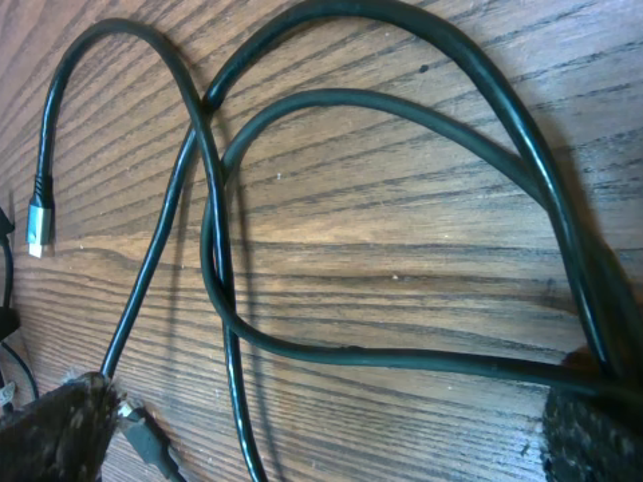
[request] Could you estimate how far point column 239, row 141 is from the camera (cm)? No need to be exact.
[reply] Roughly 14 cm.
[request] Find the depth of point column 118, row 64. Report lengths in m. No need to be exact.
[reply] 0.17 m from the camera.
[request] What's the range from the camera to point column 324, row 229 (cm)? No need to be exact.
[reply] 13 cm or so.
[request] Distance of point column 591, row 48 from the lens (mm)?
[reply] Depth: 80 mm.
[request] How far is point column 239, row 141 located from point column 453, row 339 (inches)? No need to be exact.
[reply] Looks like 3 in.
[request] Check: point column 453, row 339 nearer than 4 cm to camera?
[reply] no
